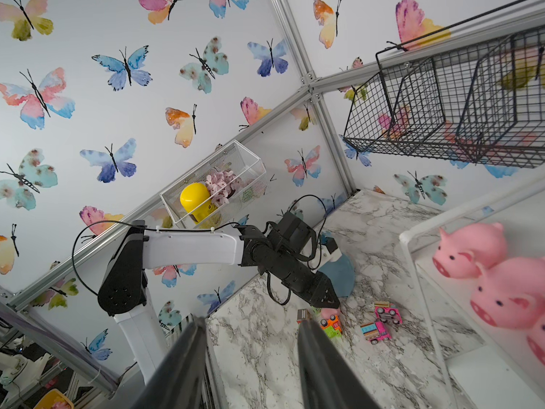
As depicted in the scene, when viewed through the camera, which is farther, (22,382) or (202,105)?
(22,382)

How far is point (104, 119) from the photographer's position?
60.1cm

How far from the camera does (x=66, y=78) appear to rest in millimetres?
545

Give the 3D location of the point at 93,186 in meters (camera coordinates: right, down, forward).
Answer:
(-0.500, -0.048, 0.619)

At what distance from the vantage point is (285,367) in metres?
0.561

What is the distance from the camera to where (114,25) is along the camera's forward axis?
0.567 m

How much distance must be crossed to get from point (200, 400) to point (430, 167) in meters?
0.728

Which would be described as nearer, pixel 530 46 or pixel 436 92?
pixel 530 46

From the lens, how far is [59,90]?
21.35 inches

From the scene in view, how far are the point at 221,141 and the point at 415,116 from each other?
50.8cm

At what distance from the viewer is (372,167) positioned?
2.729ft

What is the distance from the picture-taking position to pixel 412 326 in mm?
522

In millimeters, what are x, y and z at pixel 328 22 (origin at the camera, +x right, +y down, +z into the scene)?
(138, -434, 633)

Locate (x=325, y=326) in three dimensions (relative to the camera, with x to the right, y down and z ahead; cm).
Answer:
(11.7, 25.9, 57.7)

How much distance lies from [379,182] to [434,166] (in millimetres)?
205

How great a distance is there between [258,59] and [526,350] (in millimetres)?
776

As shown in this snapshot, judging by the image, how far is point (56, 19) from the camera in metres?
0.514

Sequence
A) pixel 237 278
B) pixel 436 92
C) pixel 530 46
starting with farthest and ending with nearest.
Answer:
pixel 237 278 → pixel 436 92 → pixel 530 46

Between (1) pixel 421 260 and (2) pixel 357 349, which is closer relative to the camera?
(1) pixel 421 260

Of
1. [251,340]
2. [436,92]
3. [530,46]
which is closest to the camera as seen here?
[530,46]

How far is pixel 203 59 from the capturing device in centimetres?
67.2

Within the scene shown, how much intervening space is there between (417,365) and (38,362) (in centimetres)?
152.1
